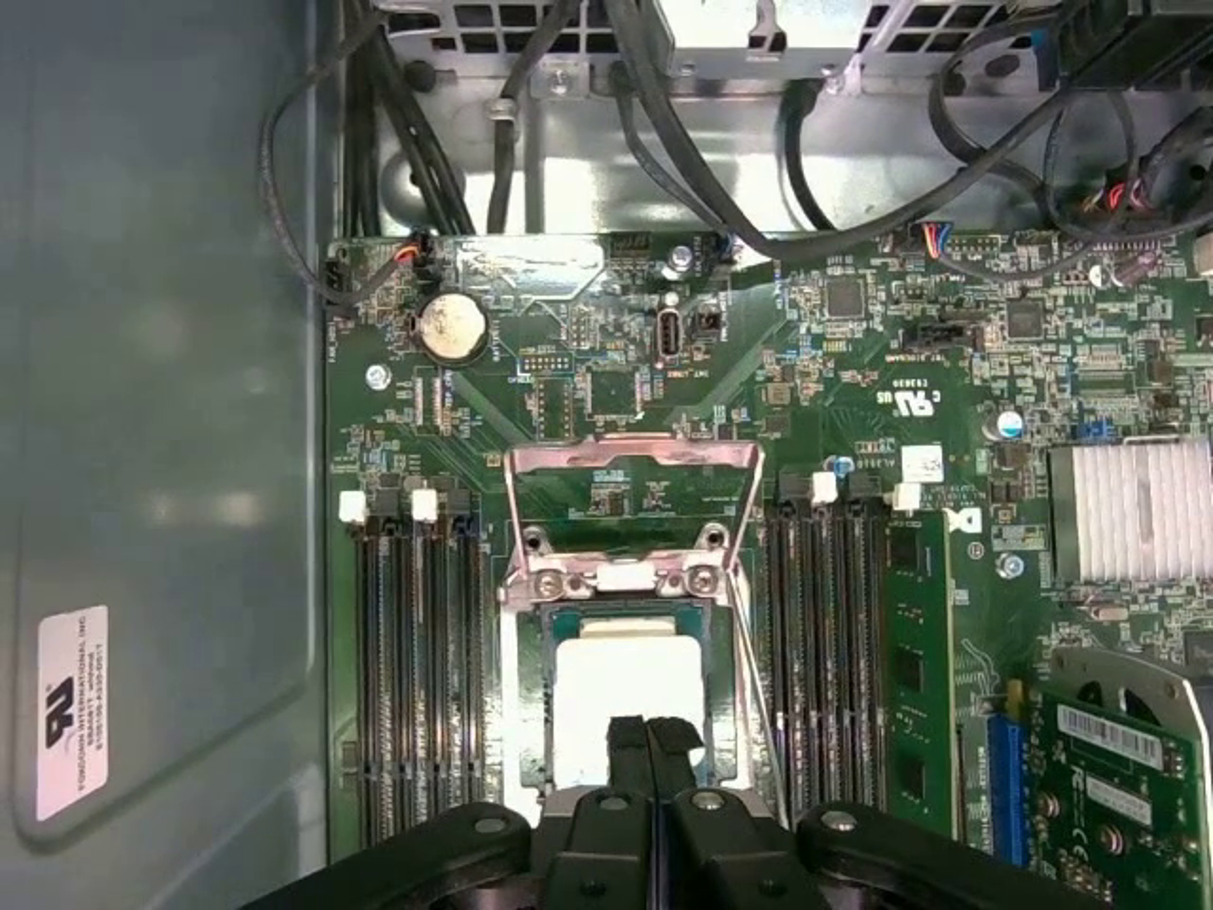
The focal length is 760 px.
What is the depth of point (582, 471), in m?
0.231
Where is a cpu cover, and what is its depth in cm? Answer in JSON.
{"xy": [635, 457], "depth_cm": 23.4}
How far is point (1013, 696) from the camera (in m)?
0.223
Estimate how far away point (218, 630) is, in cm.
16.6
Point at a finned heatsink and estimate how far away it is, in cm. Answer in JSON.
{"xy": [1128, 514], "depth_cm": 22.6}
